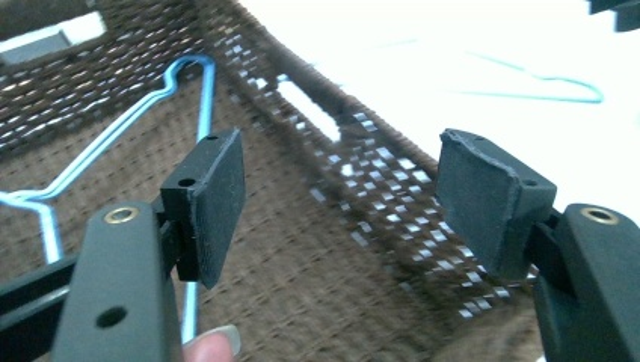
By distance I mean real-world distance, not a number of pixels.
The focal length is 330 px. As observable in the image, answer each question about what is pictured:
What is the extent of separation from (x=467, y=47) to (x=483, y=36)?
0.038 meters

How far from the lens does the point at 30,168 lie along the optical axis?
0.956 feet

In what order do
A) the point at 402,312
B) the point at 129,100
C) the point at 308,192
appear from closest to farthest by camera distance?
the point at 402,312, the point at 308,192, the point at 129,100

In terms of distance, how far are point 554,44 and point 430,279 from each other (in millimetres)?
408

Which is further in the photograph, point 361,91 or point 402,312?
point 361,91

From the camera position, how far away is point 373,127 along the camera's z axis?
194 millimetres

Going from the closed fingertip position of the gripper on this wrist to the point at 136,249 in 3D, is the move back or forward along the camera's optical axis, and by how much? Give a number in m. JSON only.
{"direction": "back", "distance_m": 0.044}

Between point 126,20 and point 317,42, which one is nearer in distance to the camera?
point 126,20

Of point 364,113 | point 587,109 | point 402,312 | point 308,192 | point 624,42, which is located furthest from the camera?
point 624,42

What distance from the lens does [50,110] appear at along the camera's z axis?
307 millimetres

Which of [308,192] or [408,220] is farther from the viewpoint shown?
[308,192]

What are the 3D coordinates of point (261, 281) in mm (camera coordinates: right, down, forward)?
(-43, 75, 243)

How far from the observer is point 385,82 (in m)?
0.382

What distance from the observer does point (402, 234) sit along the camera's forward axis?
0.217m

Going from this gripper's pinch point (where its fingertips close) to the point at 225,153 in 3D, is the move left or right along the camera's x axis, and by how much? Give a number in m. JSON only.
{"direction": "left", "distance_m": 0.032}

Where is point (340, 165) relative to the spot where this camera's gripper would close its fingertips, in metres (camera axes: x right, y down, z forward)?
(0.010, -0.007, 0.133)

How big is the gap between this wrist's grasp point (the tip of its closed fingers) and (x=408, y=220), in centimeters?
11.4

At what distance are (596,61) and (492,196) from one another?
0.480 metres

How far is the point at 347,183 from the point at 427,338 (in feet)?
0.397

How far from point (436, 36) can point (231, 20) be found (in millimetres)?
288

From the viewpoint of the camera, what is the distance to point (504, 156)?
0.090 meters

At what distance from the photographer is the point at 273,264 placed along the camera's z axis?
0.251 meters

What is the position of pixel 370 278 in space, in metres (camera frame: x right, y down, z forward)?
(0.038, 0.074, 0.248)

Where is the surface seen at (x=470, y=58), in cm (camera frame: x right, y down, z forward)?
(19.0, -15.6, 41.3)

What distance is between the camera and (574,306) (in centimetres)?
6.7

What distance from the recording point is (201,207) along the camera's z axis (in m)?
0.078

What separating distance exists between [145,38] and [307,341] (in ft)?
1.027
